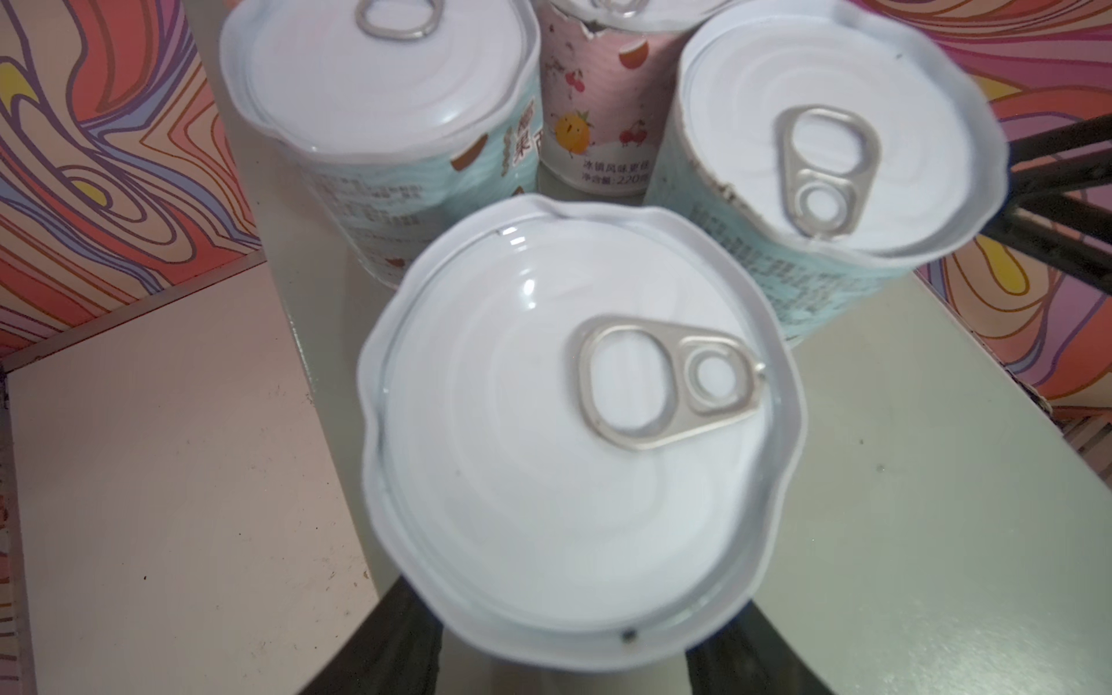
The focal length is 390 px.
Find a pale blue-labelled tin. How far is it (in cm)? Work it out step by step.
Location: (559, 421)
Edges: (364, 413), (797, 460)
Size in the image = √((797 − 364)² + (460 − 413)²) = 436 px
Physical size ≈ 7.1 cm
Depth = focal length × physical size ÷ size in the image = 390 × 7.1 ÷ 436 = 6.4 cm
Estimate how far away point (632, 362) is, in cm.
7.0
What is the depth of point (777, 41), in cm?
9.9
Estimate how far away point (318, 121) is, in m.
0.088
